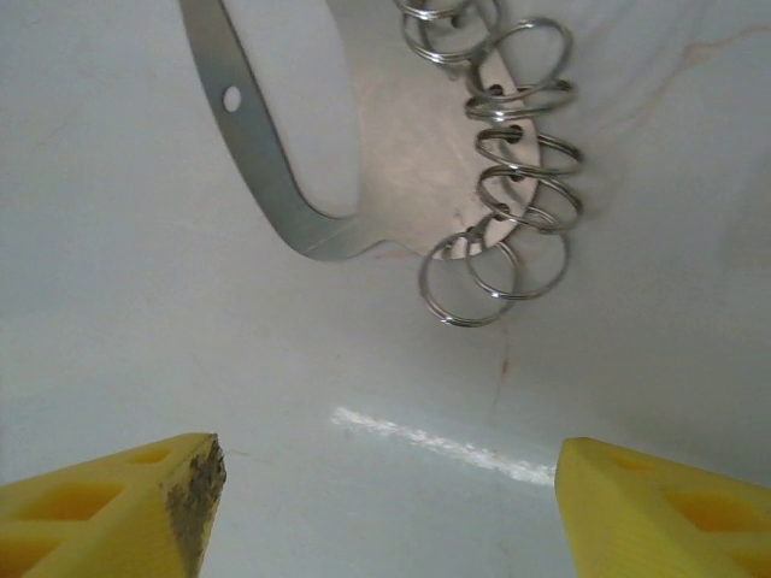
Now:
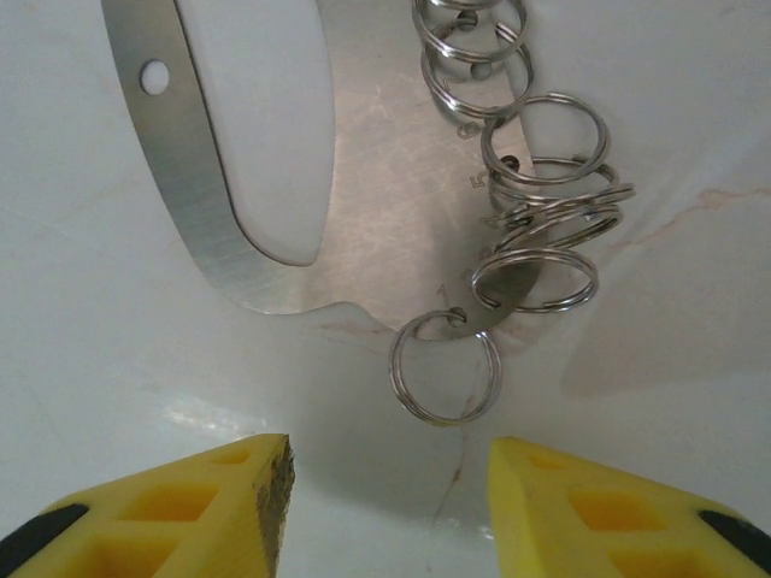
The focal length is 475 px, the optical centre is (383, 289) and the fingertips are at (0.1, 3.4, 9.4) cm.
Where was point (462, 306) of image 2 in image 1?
[476, 224]
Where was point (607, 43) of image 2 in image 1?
out of view
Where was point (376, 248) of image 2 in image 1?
[401, 190]
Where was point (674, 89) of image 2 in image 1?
out of view
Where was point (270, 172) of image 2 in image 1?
[316, 149]
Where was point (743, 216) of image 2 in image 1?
[734, 61]
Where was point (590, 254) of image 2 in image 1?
[585, 148]
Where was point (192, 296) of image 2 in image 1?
[278, 259]
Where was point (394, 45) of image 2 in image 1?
[389, 21]
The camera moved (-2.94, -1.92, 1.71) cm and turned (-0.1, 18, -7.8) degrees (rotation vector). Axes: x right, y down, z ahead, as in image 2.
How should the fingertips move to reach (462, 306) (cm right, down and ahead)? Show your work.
In image 1: (476, 224)
Lens distortion: small
Corrected for the turn = (476, 224) rotated by (0.1, -18, 7.8) degrees = (334, 227)
Parallax in x = 334 - 462 = -128 px
Pixels from centre = 334 - 383 = -49 px
Depth = (focal length · move right - pixels from centre · move ahead) / parallax = (475 · (-2.94) - (-49) · 1.71) / (-128) = (-1396.5 - (-83.79)) / (-128) = -1312.71 / (-128) = 10.3 cm
Right of the camera = (x - centre x) · depth / focal length = (462 - 383) · 10.3 / 475 = 1.7 cm
Down from the camera = (y - centre y) · depth / focal length = (306 - 289) · 10.3 / 475 = 0.4 cm
From the fingertips = (right, down, depth) - fingertips = (1.7, 0.4, 10.3) - (0.1, 3.4, 9.4) = (1.6, -3.0, 0.9) cm
Would the fingertips close on that exact spot? no
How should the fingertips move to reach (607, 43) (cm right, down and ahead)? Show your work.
In image 1: out of view, so can't triangulate
Depth by eye ≈ 9.4 cm
Right of the camera = (x - centre x) · depth / focal length = (607 - 383) · 9.4 / 475 = 4.4 cm
Down from the camera = (y - centre y) · depth / focal length = (43 - 289) · 9.4 / 475 = -4.9 cm
From the fingertips = (right, down, depth) - fingertips = (4.4, -4.9, 9.4) - (0.1, 3.4, 9.4) = (4.3, -8.3, 0.0) cm
Would the fingertips close on that exact spot? no
